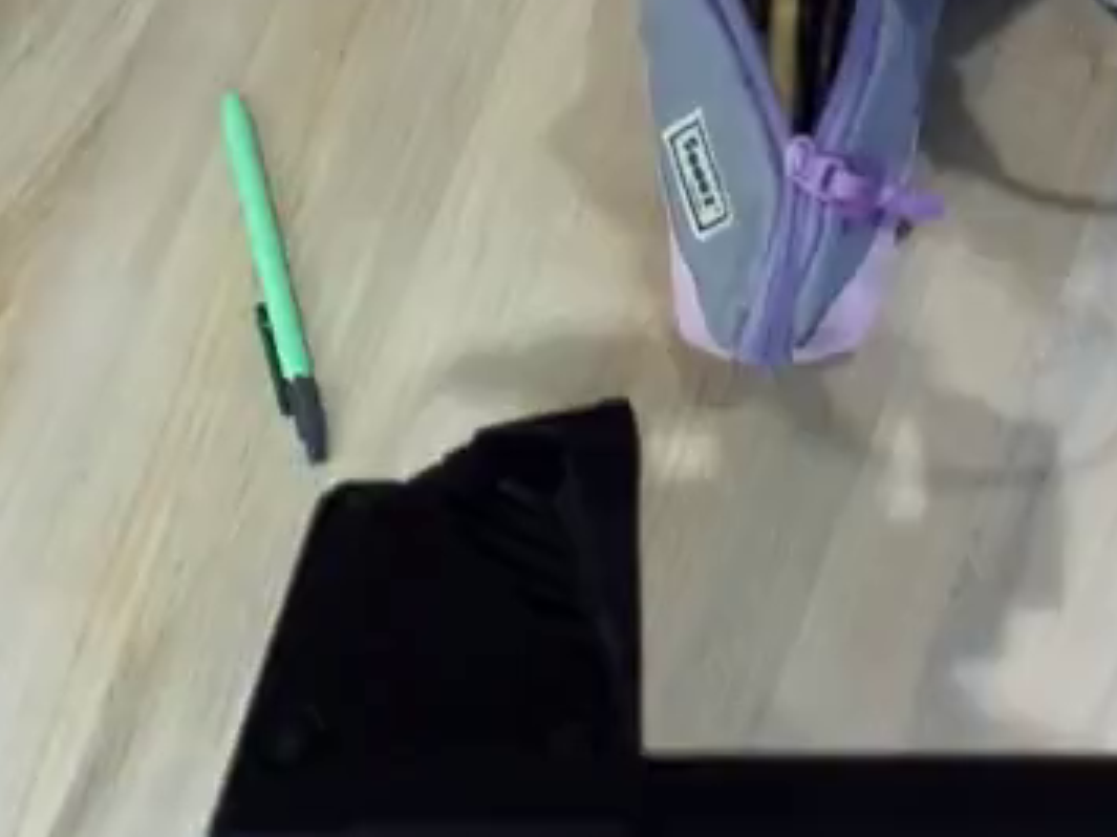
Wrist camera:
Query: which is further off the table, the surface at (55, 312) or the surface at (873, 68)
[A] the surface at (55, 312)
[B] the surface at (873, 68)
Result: B
